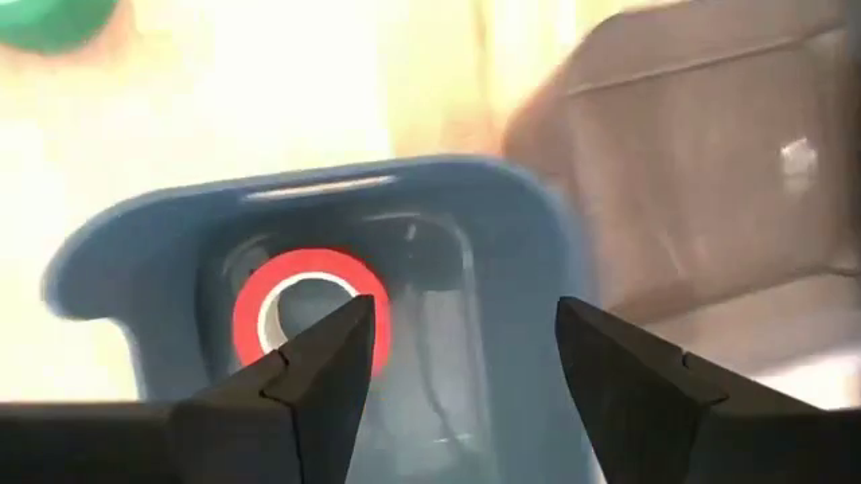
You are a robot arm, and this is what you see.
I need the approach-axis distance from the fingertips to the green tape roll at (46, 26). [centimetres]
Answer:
Approx. 9.0 centimetres.
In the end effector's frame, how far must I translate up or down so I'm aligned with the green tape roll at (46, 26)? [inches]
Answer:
Shift 2.9 inches up.
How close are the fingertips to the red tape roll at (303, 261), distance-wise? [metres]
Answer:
About 0.091 metres straight-line.
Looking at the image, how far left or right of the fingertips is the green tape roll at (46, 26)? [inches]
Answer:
Just about 6.2 inches left.
